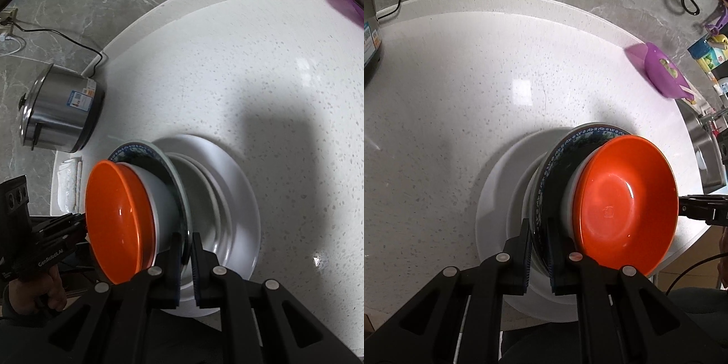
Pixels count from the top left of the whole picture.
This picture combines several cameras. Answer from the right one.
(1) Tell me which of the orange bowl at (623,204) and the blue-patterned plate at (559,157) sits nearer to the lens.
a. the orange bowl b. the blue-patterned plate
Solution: b
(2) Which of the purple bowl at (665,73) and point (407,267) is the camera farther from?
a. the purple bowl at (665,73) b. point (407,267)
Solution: a
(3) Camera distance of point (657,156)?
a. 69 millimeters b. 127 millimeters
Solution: b
